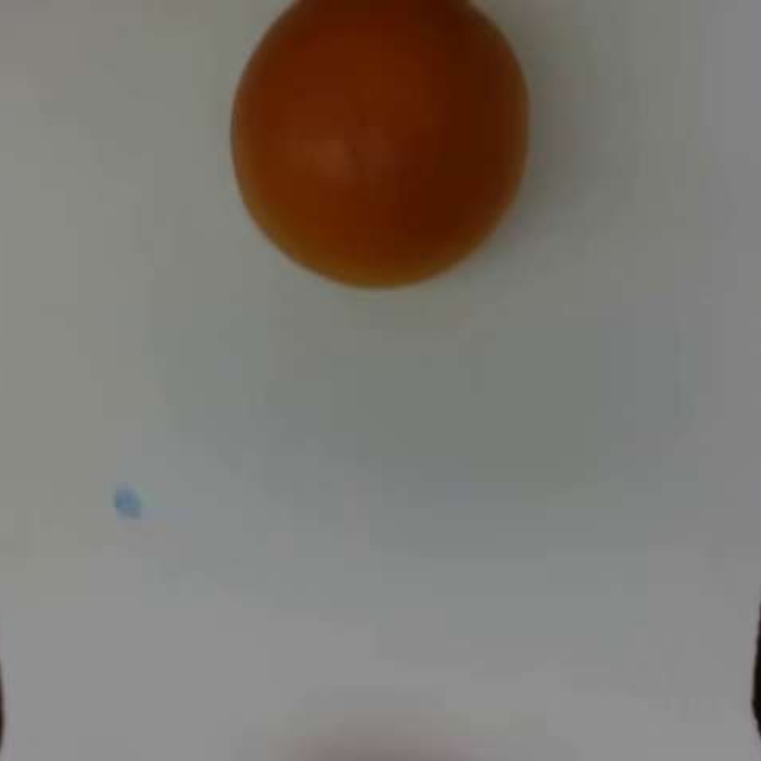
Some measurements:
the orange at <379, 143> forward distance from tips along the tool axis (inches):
3.9
